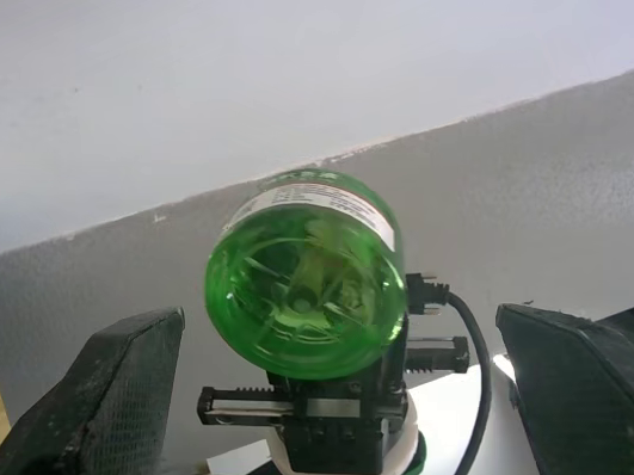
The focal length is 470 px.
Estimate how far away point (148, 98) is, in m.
0.348
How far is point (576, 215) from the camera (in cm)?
78.5
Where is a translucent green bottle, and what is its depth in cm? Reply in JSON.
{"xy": [306, 287], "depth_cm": 12.2}
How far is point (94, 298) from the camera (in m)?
0.660
